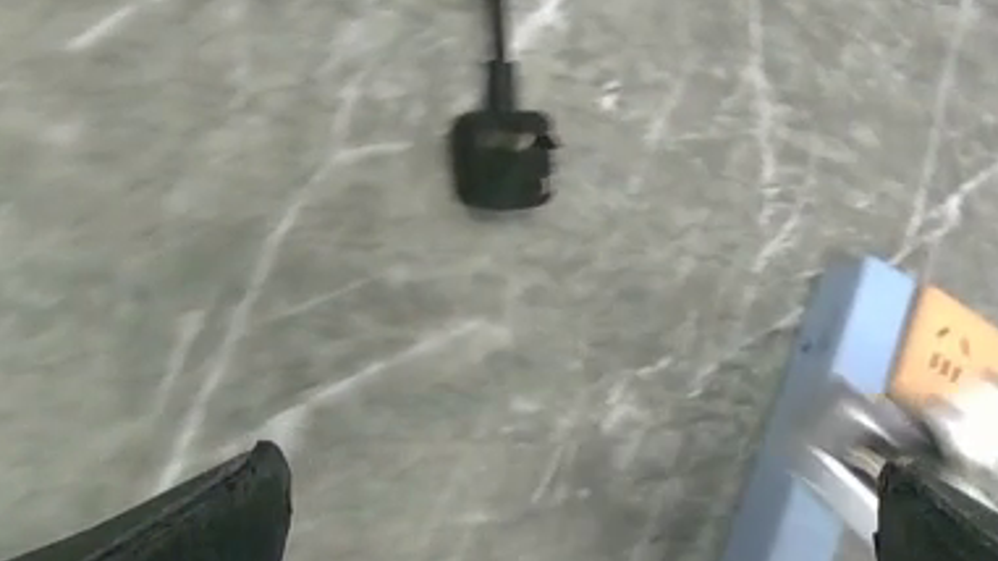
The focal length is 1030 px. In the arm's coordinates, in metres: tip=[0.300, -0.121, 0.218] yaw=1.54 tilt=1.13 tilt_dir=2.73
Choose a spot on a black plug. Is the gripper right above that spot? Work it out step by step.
Black plug: at (504, 148)
Going straight down, the gripper lands at: (184, 470)
Gap right in the image: about 0.095 m
Gap up in the image: about 0.115 m
Image right, in the arm's axes = (cos(yaw), sin(yaw)) = (cos(1.54), sin(1.54)) = (0.031, 1.000)
Image up, in the arm's axes = (-sin(yaw), cos(yaw)) = (-1.000, 0.031)
Move = gap right * image right + gap up * image up = 0.095 * (0.031, 1.000) + 0.115 * (-1.000, 0.031) = (-0.112, 0.099) m
Target = tip + move = (0.300, -0.121) + (-0.112, 0.099) = (0.188, -0.022) m
Length of the move = sqrt((-0.112)^2 + 0.099^2) = 0.149 m
Lined up (within 0.02 m)? 0.149 >= 0.02, so no
